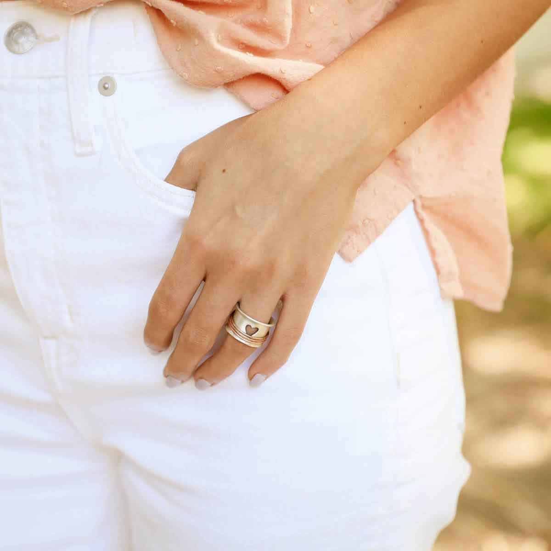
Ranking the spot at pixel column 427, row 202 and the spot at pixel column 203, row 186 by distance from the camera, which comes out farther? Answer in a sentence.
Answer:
As for the spot at pixel column 427, row 202 and the spot at pixel column 203, row 186, the farther away is the spot at pixel column 427, row 202.
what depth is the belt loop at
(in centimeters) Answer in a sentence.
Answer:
Seen from the camera, the belt loop lies at a depth of 49.1 centimeters.
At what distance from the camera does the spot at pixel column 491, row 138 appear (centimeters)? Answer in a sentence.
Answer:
As far as I can tell, the spot at pixel column 491, row 138 is 59.6 centimeters from the camera.
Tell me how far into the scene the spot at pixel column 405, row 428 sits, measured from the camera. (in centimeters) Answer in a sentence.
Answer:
The estimated depth of the spot at pixel column 405, row 428 from the camera is 52.9 centimeters.
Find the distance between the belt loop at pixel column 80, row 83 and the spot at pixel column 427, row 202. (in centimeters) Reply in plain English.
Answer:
Straight-line distance, the belt loop at pixel column 80, row 83 to the spot at pixel column 427, row 202: 20.4 centimeters.
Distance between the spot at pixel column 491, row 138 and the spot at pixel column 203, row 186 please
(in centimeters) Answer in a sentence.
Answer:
The 3D distance between the spot at pixel column 491, row 138 and the spot at pixel column 203, row 186 comes to 20.3 centimeters.
